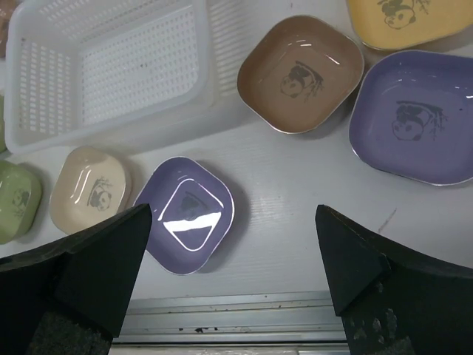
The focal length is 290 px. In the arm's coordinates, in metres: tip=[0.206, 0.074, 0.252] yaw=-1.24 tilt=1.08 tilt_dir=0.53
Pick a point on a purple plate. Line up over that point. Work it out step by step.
Purple plate: at (411, 125)
Where the gripper would land: (307, 219)
Offset right in the picture ≈ 0.129 m
Offset up in the picture ≈ 0.111 m
Picture right, in the arm's axes = (cos(yaw), sin(yaw)) = (cos(-1.24), sin(-1.24)) = (0.325, -0.946)
Picture up, in the arm's axes = (-sin(yaw), cos(yaw)) = (0.946, 0.325)
Move = offset right * picture right + offset up * picture up = 0.129 * (0.325, -0.946) + 0.111 * (0.946, 0.325) = (0.147, -0.086) m
Goal = tip + move = (0.206, 0.074) + (0.147, -0.086) = (0.353, -0.012) m
Length of the move = sqrt(0.147^2 + (-0.086)^2) = 0.170 m
Lined up already (within 0.02 m)? 0.170 >= 0.02, so no
